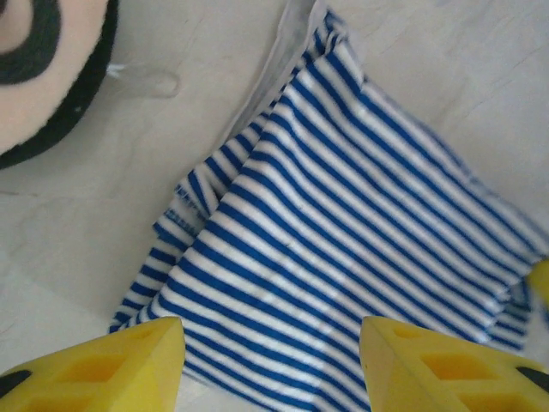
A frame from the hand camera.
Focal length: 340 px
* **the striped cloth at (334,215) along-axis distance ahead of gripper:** 3.6 in
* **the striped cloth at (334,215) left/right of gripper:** right
